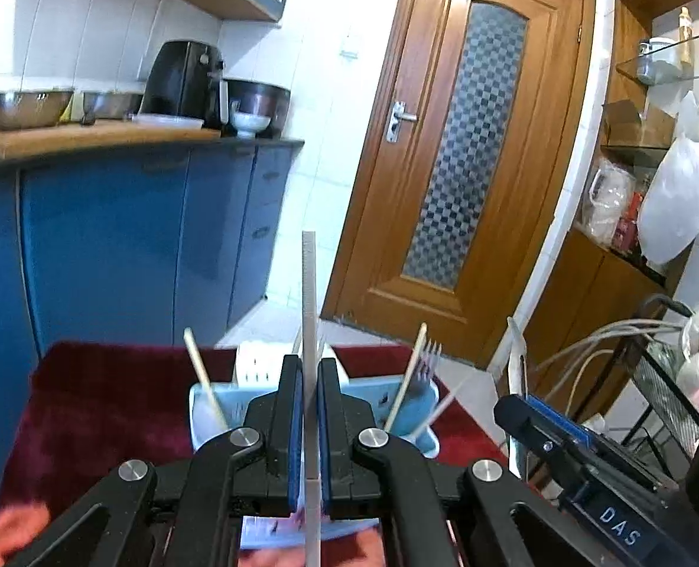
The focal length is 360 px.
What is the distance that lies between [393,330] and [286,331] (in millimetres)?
505

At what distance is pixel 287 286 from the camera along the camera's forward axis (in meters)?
1.76

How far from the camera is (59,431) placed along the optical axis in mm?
261

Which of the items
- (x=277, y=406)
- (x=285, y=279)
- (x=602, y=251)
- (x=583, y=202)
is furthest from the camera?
(x=285, y=279)

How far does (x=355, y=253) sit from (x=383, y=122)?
59.3 cm

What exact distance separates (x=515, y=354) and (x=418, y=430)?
142mm

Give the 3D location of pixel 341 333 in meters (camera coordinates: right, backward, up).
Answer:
(-0.037, -1.697, -0.233)

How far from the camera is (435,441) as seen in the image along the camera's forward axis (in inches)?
11.15

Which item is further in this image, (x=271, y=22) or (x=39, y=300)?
(x=271, y=22)

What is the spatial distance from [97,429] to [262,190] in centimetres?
113.6

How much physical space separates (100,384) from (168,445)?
12.4 cm

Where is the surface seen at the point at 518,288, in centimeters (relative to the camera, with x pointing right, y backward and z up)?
(77.6, -153.8, -2.7)

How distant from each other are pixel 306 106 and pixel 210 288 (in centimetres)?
88.6

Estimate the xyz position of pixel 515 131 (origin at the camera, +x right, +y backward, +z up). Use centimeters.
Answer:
(70.9, -131.5, 62.4)

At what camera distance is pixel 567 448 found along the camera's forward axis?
131mm

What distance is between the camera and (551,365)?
3.715 ft

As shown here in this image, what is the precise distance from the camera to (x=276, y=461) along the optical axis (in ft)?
0.24

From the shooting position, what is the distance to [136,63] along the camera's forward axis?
0.96 meters

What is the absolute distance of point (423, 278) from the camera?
1.63 meters

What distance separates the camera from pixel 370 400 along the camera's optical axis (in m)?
0.29

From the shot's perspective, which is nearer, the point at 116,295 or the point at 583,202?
the point at 116,295

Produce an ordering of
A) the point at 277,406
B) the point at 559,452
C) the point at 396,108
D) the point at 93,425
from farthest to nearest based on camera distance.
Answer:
1. the point at 396,108
2. the point at 93,425
3. the point at 559,452
4. the point at 277,406

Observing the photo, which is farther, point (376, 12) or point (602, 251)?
point (376, 12)
